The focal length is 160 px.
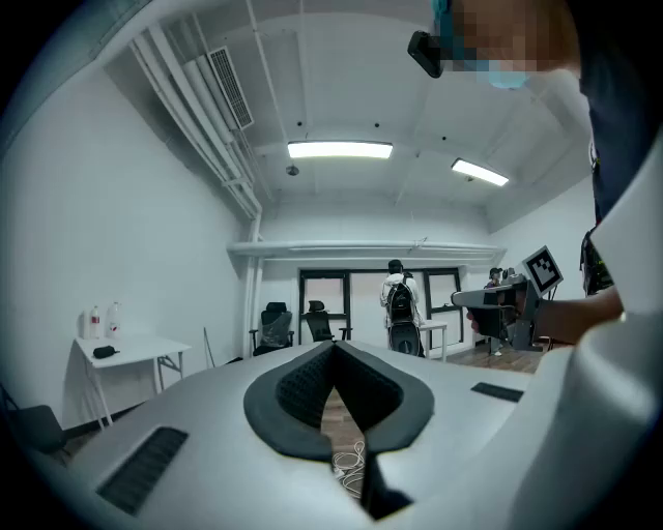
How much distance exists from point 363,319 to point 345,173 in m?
2.877

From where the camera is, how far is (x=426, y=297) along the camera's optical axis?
3.155 m

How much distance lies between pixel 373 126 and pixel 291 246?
2.239m

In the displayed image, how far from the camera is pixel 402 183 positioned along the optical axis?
9.504 ft

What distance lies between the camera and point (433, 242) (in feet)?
8.344

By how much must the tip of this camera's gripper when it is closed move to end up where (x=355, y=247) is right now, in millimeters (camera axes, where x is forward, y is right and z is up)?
(2453, 359, 324)

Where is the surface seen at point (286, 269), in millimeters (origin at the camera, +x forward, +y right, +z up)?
(2952, -913, -106)

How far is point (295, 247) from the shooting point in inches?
98.00

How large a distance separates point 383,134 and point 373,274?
2598 mm

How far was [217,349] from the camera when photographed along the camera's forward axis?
78.43 inches

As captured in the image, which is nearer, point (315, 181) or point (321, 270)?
point (315, 181)

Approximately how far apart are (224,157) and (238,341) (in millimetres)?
3124

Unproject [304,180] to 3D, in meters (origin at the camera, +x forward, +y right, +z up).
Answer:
(2.863, -0.587, 1.663)

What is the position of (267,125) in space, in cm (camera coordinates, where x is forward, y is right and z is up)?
(173.2, -95.5, 201.5)

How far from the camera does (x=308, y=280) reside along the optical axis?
10.577 feet

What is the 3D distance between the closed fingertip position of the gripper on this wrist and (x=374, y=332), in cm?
324.6

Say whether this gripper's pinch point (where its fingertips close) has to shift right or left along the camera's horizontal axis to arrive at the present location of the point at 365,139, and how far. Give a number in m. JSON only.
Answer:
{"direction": "right", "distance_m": 0.480}

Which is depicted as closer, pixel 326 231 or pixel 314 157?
pixel 314 157

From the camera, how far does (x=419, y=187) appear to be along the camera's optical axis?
2.984 m

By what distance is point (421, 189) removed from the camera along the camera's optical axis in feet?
9.941

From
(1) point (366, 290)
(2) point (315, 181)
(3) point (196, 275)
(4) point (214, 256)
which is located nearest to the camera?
(3) point (196, 275)

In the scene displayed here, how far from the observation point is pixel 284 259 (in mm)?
3002

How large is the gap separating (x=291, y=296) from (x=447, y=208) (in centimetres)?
409.9

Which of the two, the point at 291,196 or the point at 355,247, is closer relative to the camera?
the point at 355,247

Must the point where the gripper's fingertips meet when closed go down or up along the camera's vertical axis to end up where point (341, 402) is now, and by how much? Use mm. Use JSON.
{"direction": "down", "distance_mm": 1616}

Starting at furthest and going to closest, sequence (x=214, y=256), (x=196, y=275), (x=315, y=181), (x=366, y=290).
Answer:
(x=366, y=290) → (x=315, y=181) → (x=214, y=256) → (x=196, y=275)

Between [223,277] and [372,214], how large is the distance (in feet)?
10.059
